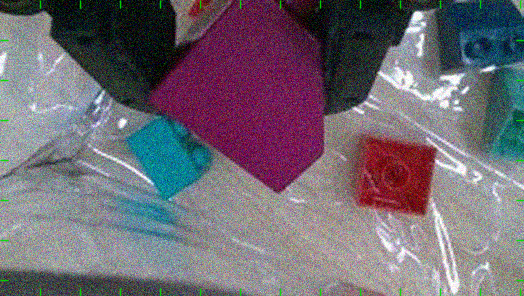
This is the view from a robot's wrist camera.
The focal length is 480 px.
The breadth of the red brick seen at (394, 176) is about 0.033 meters.
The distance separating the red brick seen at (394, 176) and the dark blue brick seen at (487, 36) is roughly 0.073 meters.
